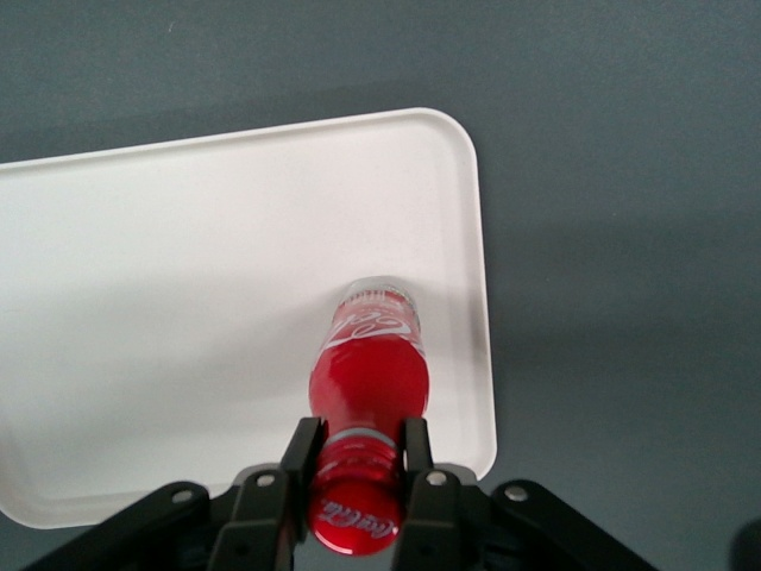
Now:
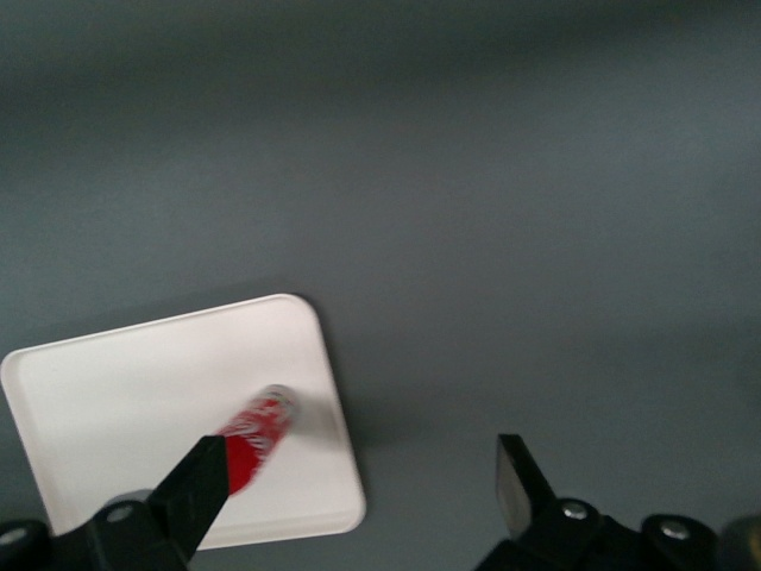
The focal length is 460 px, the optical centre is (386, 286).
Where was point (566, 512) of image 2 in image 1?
on the gripper
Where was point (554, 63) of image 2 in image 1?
out of view
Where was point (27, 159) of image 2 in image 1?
out of view
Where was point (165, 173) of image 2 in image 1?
out of view
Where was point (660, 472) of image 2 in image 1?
out of view
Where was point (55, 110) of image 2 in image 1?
out of view
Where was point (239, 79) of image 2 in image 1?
out of view
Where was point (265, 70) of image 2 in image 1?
out of view
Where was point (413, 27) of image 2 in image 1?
out of view
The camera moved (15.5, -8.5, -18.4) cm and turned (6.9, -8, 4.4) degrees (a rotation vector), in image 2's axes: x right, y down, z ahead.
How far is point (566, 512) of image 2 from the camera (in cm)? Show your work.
Same point in image 1: it moves with the camera, so can't triangulate
Depth by eye ≈ 9.4 cm
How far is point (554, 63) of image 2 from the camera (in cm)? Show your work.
Same point in image 1: out of view, so can't triangulate
Depth by eye ≈ 40.4 cm
